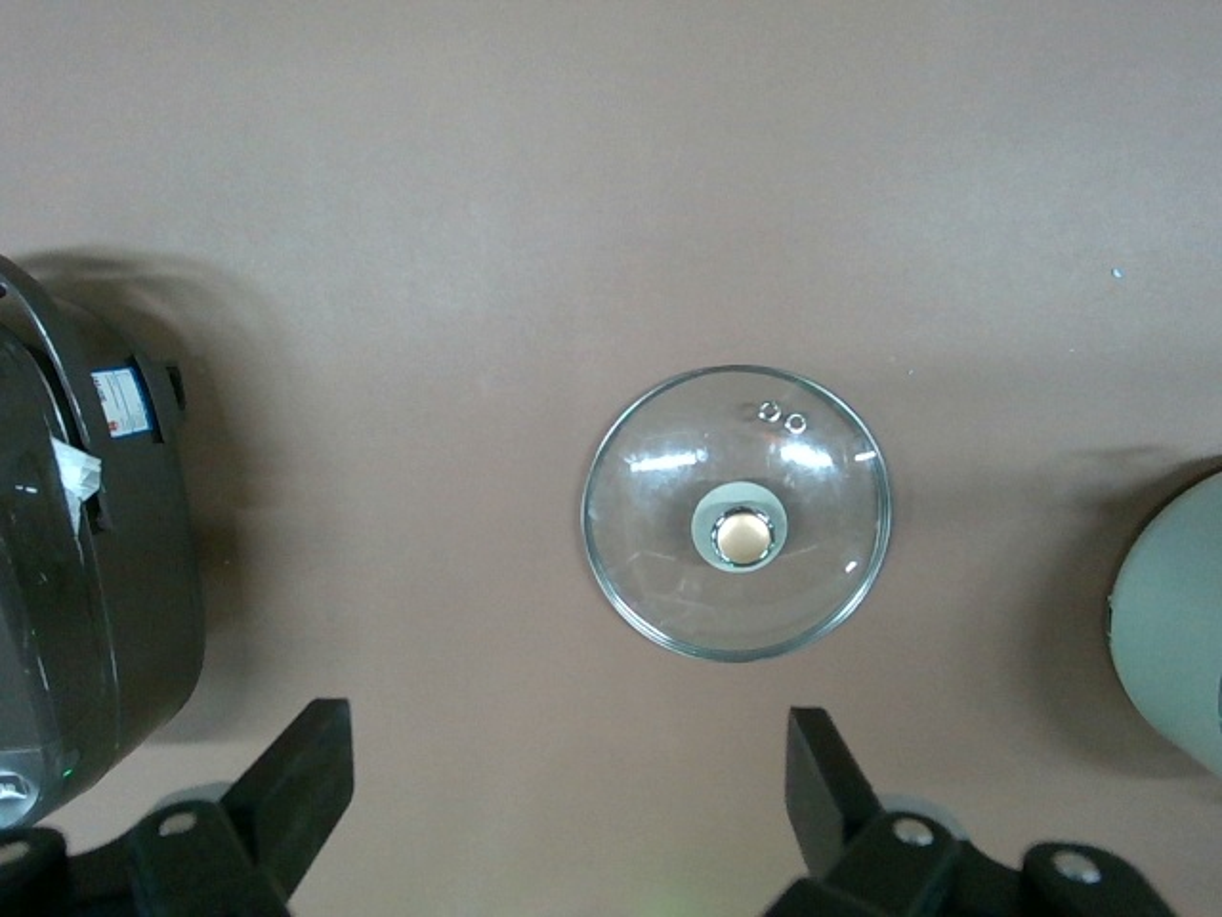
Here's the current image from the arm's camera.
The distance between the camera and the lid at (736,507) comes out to 53.4 cm.
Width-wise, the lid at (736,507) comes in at 24.2 cm.
